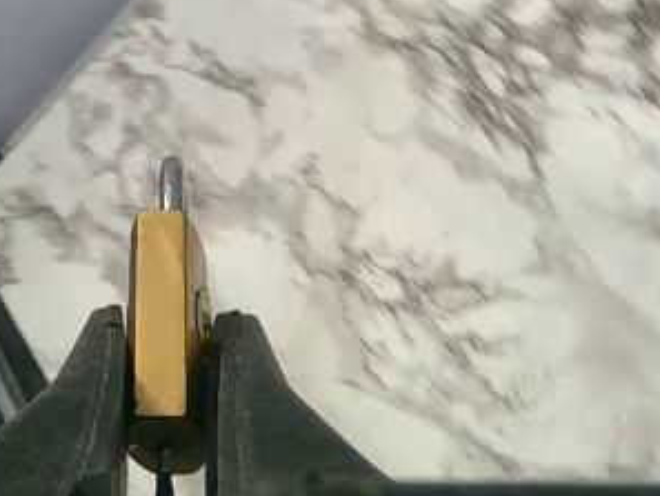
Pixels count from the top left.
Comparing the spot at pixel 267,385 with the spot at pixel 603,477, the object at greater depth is the spot at pixel 603,477.
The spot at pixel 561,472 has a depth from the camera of 38.7 cm.
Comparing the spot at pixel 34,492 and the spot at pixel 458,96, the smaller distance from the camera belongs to the spot at pixel 34,492.
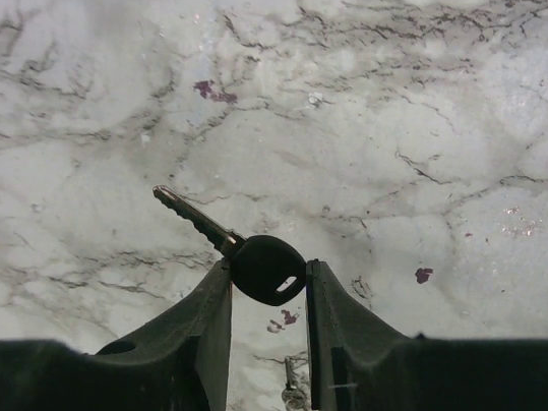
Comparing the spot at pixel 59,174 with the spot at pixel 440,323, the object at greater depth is the spot at pixel 59,174.
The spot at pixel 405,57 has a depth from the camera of 18.6 cm.
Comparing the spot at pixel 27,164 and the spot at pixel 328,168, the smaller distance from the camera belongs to the spot at pixel 328,168.
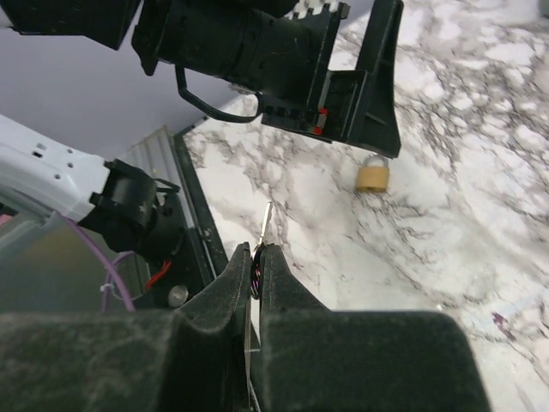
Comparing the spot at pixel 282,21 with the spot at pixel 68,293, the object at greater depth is the spot at pixel 68,293.
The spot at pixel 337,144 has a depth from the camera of 46.7 cm.
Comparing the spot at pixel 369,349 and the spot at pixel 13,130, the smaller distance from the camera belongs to the spot at pixel 369,349.
